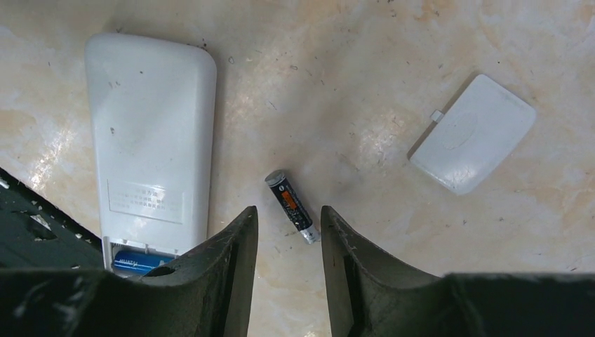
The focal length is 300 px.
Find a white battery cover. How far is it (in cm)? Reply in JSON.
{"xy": [472, 134], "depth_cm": 13.7}
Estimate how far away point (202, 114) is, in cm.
13.1
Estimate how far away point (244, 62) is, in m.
0.138
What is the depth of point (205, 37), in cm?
13.5
